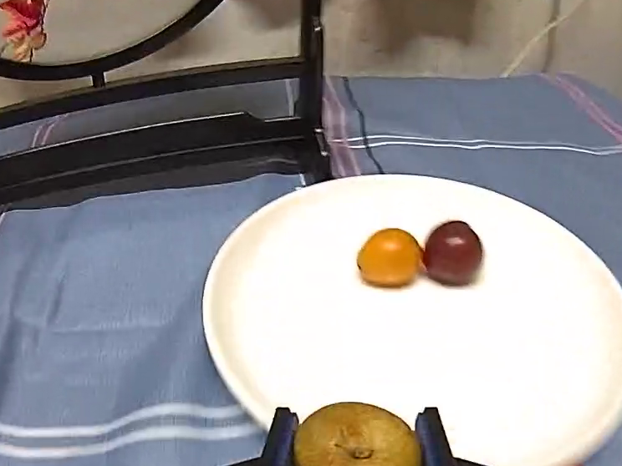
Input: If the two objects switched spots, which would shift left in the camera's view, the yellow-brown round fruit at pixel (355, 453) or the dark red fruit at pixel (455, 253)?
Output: the dark red fruit
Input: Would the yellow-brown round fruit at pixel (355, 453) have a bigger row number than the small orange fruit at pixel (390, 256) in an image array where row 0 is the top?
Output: yes
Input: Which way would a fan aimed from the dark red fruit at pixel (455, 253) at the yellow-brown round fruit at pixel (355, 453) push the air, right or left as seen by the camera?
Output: left
